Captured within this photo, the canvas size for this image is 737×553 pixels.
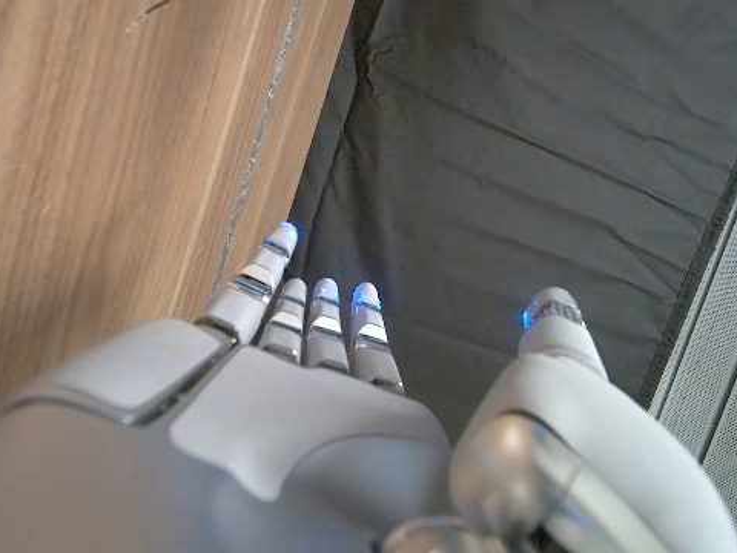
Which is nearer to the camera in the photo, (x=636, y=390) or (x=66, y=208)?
(x=66, y=208)

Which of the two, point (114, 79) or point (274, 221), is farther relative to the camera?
point (274, 221)

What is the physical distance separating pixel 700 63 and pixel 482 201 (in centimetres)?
47.7

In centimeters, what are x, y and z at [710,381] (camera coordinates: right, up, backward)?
(123.5, -35.4, -123.7)

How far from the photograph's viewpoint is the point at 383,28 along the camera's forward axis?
0.633 meters

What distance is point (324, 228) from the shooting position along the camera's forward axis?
648 mm

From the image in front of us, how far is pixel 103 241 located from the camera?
0.196 meters

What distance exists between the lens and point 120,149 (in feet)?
0.618

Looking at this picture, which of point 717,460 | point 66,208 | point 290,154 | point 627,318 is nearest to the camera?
point 66,208

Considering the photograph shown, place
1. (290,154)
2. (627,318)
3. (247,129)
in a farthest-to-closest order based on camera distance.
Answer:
(627,318), (290,154), (247,129)

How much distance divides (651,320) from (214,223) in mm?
819

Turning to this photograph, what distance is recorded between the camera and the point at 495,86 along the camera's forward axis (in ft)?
2.123

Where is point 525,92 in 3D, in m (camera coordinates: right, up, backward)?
(0.293, 0.316, -0.651)

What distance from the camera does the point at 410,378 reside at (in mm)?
668

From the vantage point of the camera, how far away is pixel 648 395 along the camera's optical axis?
27.66 inches

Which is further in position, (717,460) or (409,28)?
(717,460)

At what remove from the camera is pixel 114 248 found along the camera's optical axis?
0.207m

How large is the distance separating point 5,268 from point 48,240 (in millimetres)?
21

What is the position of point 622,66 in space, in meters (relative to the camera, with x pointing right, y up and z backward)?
(0.477, 0.363, -0.659)

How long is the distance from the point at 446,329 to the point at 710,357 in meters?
1.221

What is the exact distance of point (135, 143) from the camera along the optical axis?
0.198m

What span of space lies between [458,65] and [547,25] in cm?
17.7

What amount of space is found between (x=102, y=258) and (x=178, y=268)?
0.093 metres
